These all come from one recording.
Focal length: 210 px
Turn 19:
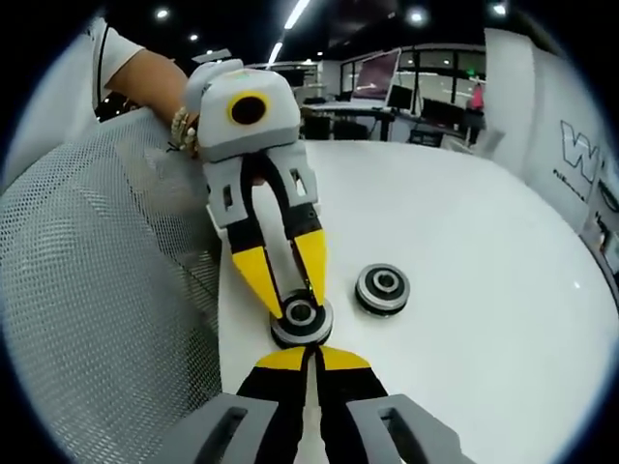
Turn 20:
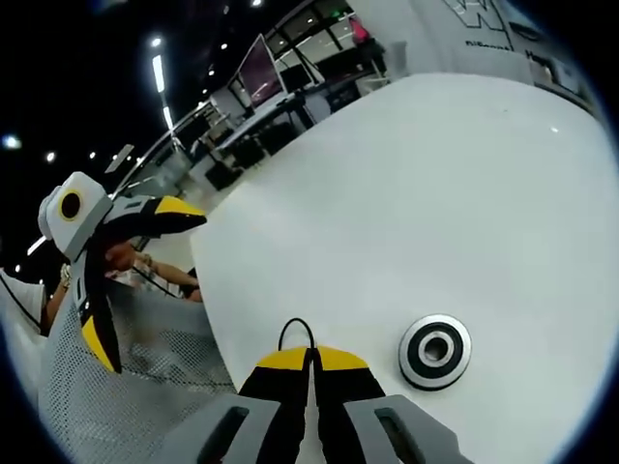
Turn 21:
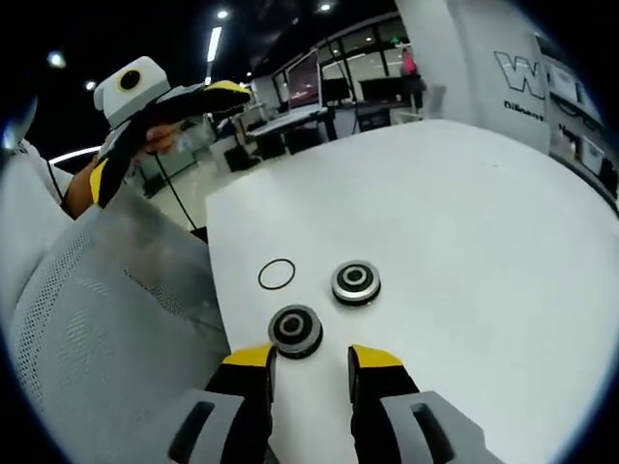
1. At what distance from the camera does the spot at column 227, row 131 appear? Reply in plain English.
About 281.4 cm.
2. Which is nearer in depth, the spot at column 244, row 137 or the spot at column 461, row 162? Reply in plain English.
The spot at column 461, row 162 is nearer the lens.
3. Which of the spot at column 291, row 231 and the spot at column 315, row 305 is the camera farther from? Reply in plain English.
The spot at column 291, row 231 is further away.
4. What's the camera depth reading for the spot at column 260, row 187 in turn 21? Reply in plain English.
The camera is 43.6 cm from the spot at column 260, row 187 in turn 21.
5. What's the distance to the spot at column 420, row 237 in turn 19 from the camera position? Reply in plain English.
21.5 cm from the camera.
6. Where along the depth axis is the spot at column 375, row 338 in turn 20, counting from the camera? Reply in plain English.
The depth is 12.1 cm.
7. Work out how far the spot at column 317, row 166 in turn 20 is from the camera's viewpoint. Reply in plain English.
It's 32.1 cm away.
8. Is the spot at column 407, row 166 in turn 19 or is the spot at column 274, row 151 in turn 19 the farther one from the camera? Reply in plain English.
It's the spot at column 407, row 166 in turn 19.
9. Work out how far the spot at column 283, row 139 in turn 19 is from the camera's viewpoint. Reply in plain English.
Somewhere near 14.2 cm.
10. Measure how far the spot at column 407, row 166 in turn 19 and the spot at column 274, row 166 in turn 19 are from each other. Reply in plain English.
About 36.9 cm, straight-line.
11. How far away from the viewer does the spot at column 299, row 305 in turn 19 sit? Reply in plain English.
I'd say 13.1 cm.
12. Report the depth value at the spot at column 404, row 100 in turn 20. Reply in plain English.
Maybe 39.2 cm.
